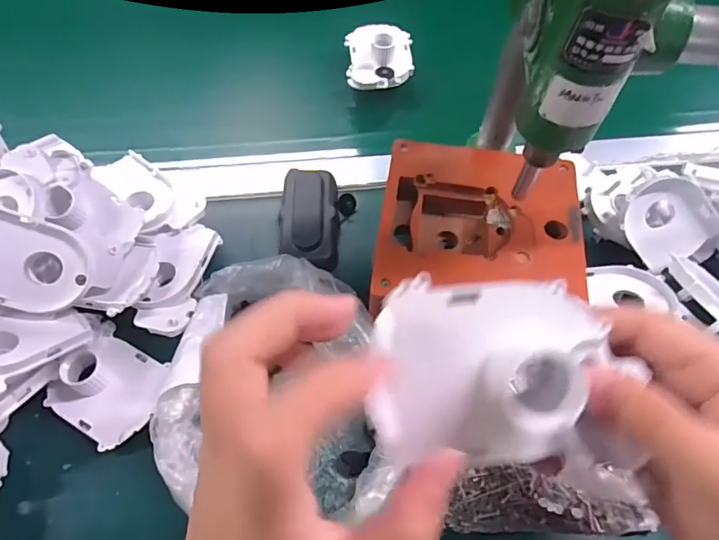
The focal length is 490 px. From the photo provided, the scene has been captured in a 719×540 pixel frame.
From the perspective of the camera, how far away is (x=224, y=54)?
200.8 cm

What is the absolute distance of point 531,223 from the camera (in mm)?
369

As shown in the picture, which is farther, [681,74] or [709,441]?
[681,74]

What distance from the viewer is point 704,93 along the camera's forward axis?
1.35 meters

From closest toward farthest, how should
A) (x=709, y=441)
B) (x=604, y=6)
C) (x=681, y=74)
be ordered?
(x=709, y=441)
(x=604, y=6)
(x=681, y=74)

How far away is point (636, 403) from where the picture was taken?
0.547ft

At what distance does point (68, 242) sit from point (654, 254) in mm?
457

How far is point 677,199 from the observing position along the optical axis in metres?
0.40

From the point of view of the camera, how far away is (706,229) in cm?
40.6

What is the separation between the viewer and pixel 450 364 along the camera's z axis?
0.18 m

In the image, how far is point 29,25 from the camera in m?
1.50

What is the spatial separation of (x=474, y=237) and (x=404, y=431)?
247 millimetres

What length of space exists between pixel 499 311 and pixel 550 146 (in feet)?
0.50

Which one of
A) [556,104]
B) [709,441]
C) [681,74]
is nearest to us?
[709,441]

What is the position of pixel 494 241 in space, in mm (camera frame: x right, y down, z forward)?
(103, -22, 379)

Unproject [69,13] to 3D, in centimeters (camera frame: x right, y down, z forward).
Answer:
(-94.0, -83.2, 160.3)

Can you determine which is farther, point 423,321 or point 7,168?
point 7,168

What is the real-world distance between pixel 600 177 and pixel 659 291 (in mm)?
126

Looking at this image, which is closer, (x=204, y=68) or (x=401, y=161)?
(x=401, y=161)

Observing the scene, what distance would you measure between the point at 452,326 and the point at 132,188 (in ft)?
1.12

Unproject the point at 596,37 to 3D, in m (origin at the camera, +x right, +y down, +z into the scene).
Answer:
(0.106, -0.104, 0.221)

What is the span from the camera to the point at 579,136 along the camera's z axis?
284 millimetres

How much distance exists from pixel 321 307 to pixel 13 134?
5.937 feet
